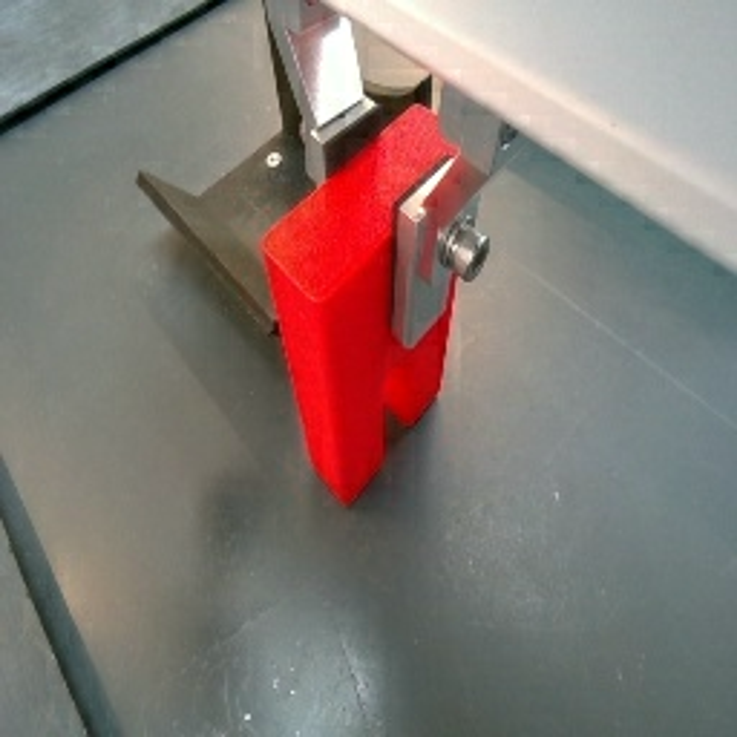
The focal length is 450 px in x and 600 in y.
How far is the point at (289, 424) from me, looking through this camera? Answer in a sentence.
Its depth is about 0.21 meters.
Report the depth value at the point at (536, 663). Tell me briefly.
0.16 meters, roughly.
Figure out the depth difference between the point at (59, 534) and the closer point at (292, 344)
Tell me briefly.
0.05 meters.
How much is the distance from the point at (205, 554) to the point at (536, 663)? Answer in a sentence.
They're about 0.13 meters apart.
How far from the point at (59, 534) is the point at (257, 53)? Tell me briefly.
Estimated: 0.30 meters.
Tell me the distance from the viewpoint to the point at (205, 554). Answer in a sentence.
The point at (205, 554) sits about 0.19 meters away.
0.15 meters: is the point at (257, 53) farther than that from the camera? Write 1 for yes and 0 for no.
1
